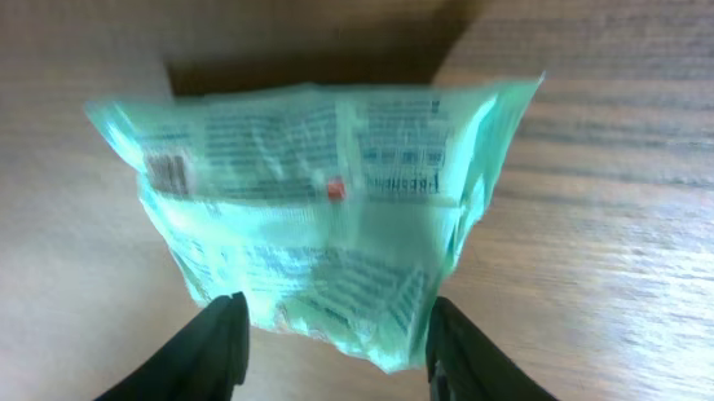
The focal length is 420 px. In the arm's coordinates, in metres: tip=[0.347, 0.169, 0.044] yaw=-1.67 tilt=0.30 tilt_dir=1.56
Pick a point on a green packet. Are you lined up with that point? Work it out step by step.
Green packet: at (316, 185)
Where the gripper would land: (372, 204)
Gap right in the image ~ -0.008 m
Gap up in the image ~ 0.023 m
Image right, in the arm's axes = (cos(yaw), sin(yaw)) = (cos(-1.67), sin(-1.67)) = (-0.099, -0.995)
Image up, in the arm's axes = (-sin(yaw), cos(yaw)) = (0.995, -0.099)
Move = gap right * image right + gap up * image up = -0.008 * (-0.099, -0.995) + 0.023 * (0.995, -0.099) = (0.024, 0.006) m
Goal = tip + move = (0.347, 0.169) + (0.024, 0.006) = (0.371, 0.175) m
Distance to move = sqrt(0.024**2 + 0.006**2) = 0.025 m
Lined up (within 0.02 m)? 0.025 >= 0.02, so no
